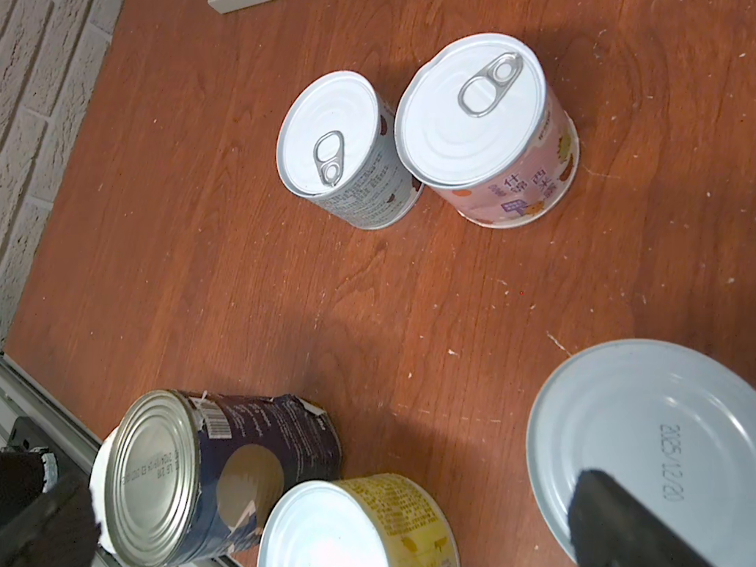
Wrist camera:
Of the white lid @ column 640, row 404 and the small white-lidded can @ column 337, row 153, the fingertips are closer to the white lid.
To aim the arm at the broad white-lidded can @ column 488, row 141, jog it 7.4 cm to the right and 1.6 cm up.
In the left-right direction, the dark-labelled can @ column 200, row 459 is displaced from the claw by 5.5 cm to the left.
